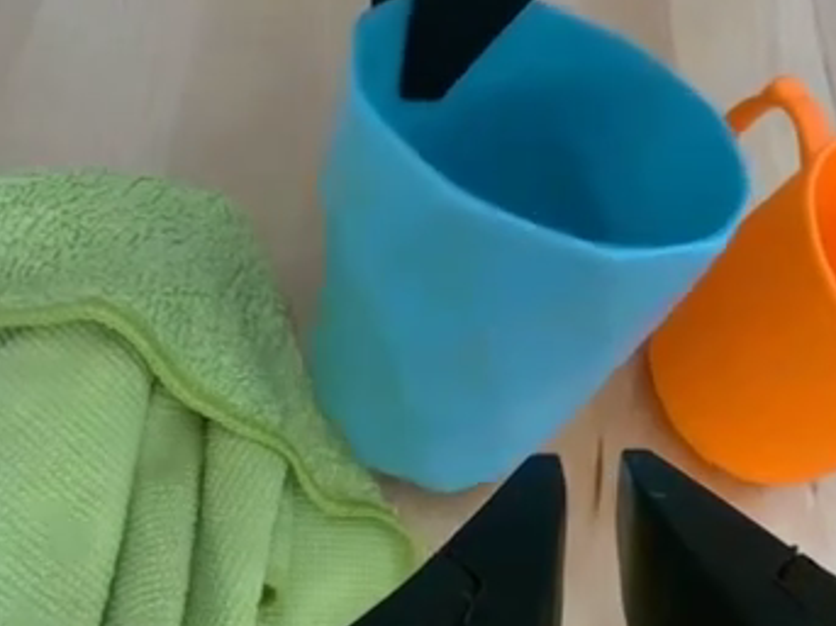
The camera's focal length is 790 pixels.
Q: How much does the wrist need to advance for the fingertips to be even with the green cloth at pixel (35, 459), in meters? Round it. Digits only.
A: 0.05
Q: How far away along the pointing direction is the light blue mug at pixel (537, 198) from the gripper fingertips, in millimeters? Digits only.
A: 113
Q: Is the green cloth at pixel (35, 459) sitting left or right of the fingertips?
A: left
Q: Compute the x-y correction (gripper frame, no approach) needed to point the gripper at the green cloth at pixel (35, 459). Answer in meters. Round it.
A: left: 0.11 and down: 0.02
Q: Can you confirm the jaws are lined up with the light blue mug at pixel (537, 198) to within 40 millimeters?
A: yes
